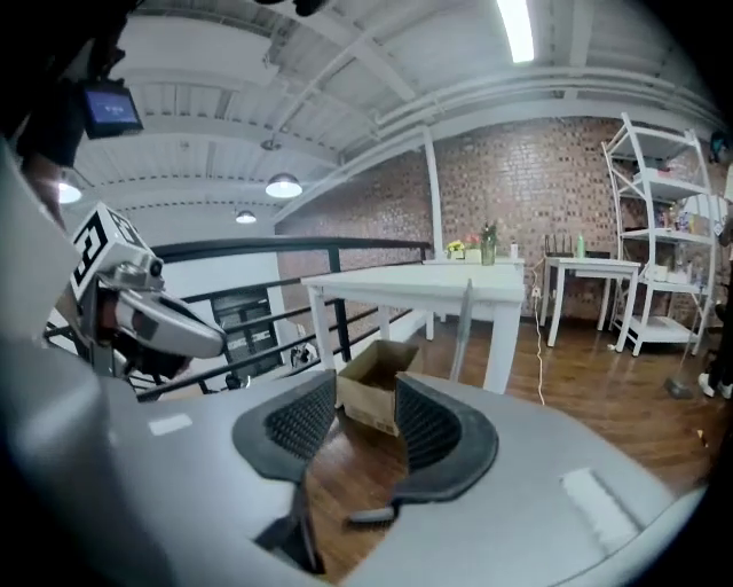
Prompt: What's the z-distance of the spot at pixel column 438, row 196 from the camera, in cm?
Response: 183.7

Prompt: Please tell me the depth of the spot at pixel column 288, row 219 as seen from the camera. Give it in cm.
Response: 459.0

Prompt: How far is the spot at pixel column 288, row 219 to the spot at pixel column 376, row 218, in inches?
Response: 128.0

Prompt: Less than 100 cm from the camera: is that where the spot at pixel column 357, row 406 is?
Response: Yes

